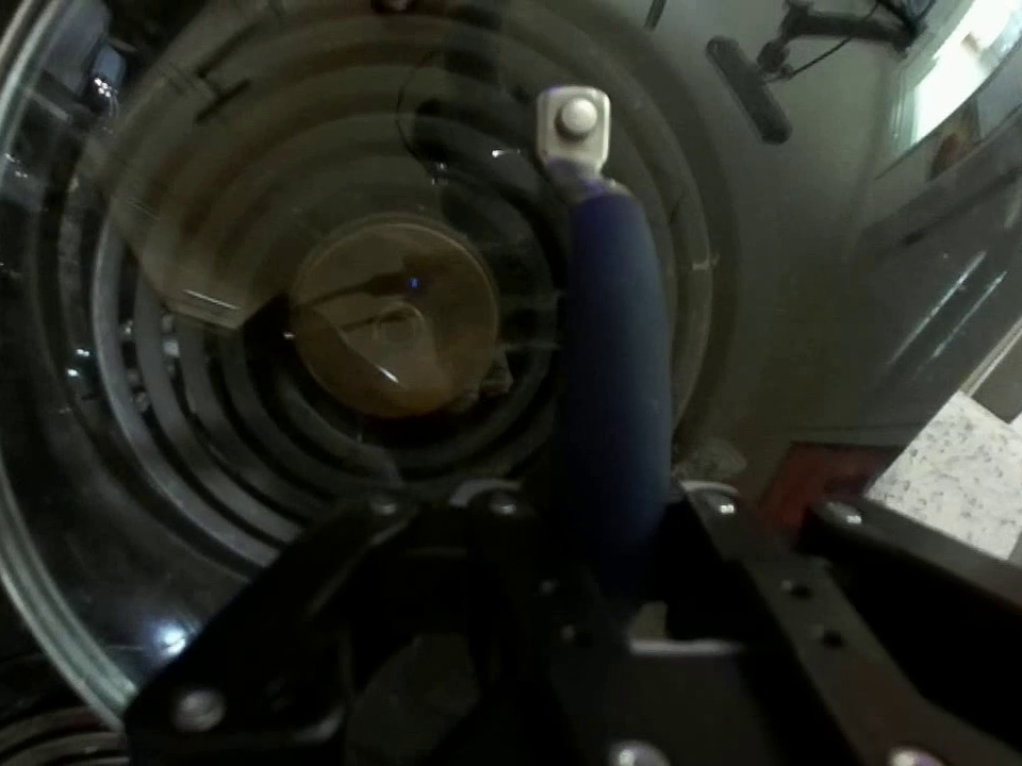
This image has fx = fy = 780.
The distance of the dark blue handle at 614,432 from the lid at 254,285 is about 5.5 inches.
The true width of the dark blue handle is 0.6 inches.
